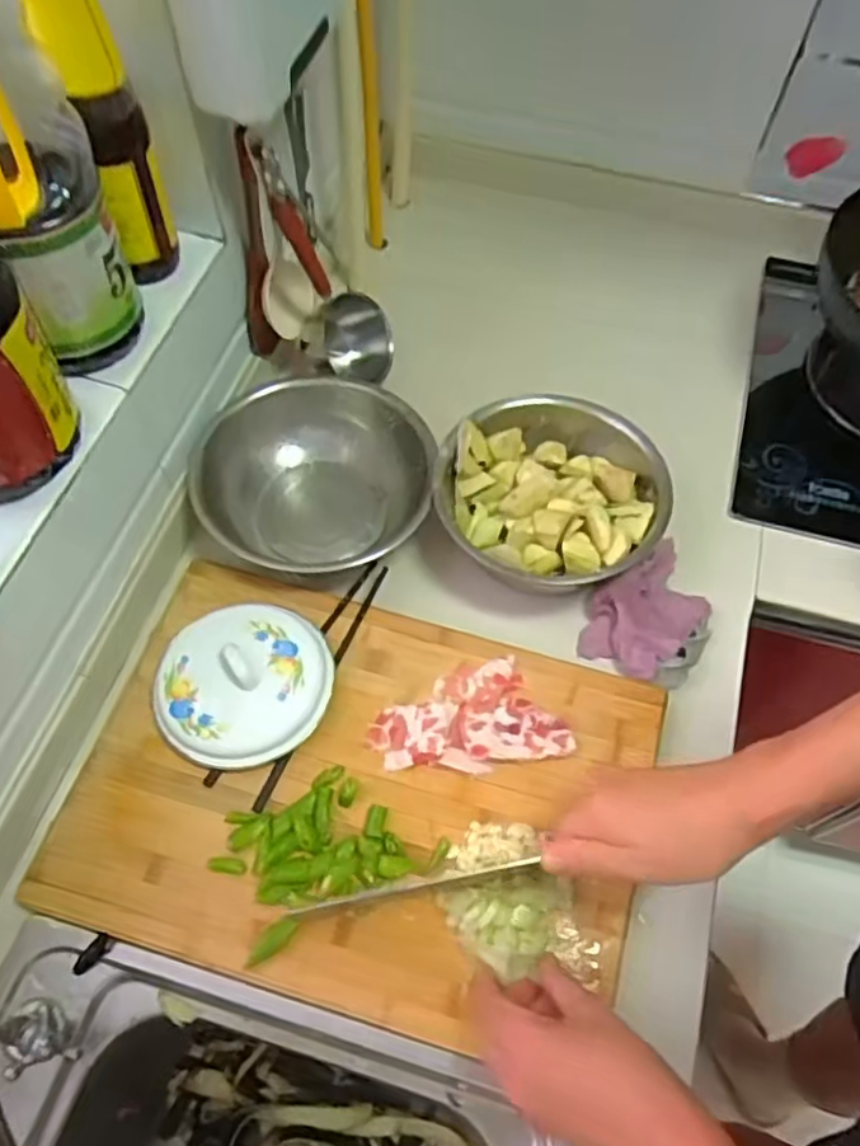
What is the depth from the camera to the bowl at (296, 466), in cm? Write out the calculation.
Edges: (188, 474), (435, 474)
Real size across the view ~ 24.3 cm
Size in pixels = 435 - 188 = 247 px
Focal length ~ 750 px
Distance from the camera = focal length * real size / size in pixels = 750 * 24.3 / 247 = 73.8 cm
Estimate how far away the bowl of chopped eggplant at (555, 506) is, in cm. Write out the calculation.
Edges: (435, 497), (674, 497)
Real size across the view ~ 22.9 cm
Size in pixels = 674 - 435 = 239 px
Distance from the camera = focal length * real size / size in pixels = 750 * 22.9 / 239 = 71.9 cm
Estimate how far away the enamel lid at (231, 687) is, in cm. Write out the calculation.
Edges: (152, 685), (333, 685)
Real size across the view ~ 15.3 cm
Size in pixels = 333 - 152 = 181 px
Distance from the camera = focal length * real size / size in pixels = 750 * 15.3 / 181 = 63.4 cm
